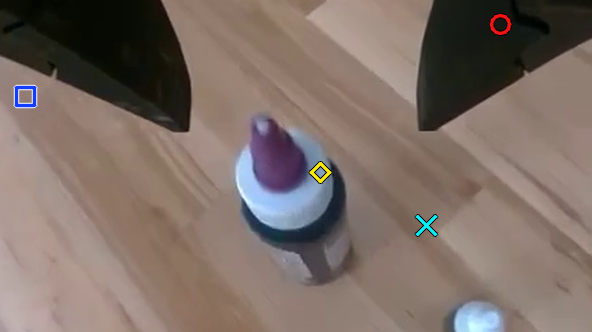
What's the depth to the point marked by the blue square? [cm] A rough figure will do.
28
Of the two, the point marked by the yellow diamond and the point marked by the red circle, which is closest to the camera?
point marked by the red circle
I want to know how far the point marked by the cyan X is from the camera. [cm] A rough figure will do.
21
